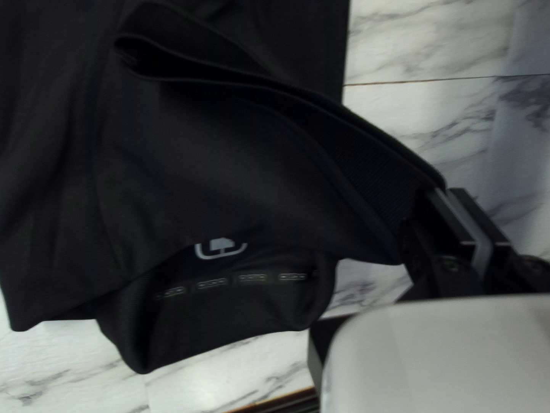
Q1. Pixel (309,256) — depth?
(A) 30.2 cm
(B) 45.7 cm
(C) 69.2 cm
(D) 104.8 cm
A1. A

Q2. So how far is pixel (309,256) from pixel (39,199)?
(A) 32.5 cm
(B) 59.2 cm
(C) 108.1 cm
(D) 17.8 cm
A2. D

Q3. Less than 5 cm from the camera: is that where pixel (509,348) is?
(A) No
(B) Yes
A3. A

